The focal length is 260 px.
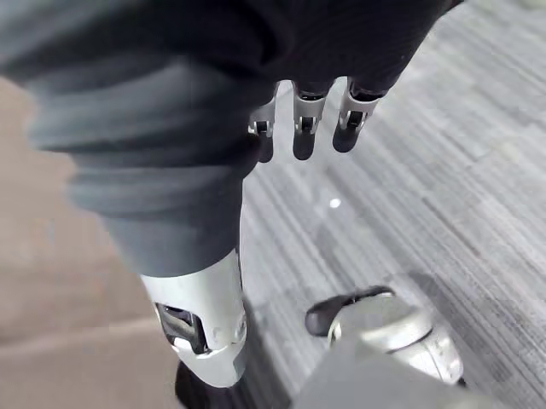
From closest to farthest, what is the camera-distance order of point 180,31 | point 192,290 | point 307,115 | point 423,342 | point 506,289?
point 180,31 < point 192,290 < point 307,115 < point 423,342 < point 506,289

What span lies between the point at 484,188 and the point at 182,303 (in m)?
0.70

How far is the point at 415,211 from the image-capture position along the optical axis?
1.902 ft

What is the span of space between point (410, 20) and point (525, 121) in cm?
77.4

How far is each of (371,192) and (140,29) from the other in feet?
2.11

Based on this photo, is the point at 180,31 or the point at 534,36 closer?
the point at 180,31

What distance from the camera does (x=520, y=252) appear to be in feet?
1.65

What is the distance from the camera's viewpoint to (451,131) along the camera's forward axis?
610 mm

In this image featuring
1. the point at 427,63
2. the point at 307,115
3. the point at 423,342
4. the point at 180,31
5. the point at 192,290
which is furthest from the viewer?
the point at 427,63

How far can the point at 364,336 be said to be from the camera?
271 mm

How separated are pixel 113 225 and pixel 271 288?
58.8cm

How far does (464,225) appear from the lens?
544mm

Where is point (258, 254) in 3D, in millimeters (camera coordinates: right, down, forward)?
(-20, 102, 652)

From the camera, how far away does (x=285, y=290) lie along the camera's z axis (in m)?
0.60

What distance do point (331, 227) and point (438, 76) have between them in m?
0.48

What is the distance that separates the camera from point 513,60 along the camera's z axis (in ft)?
2.03

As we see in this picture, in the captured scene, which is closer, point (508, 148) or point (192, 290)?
point (192, 290)

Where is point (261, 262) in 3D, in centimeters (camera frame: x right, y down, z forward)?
(-1.3, 12.0, 64.4)

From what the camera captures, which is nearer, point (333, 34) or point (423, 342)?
point (333, 34)

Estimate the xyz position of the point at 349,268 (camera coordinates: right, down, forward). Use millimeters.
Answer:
(186, 124, 580)

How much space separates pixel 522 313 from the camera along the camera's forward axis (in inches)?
18.55

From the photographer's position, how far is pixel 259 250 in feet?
2.15

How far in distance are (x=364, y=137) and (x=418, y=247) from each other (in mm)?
300
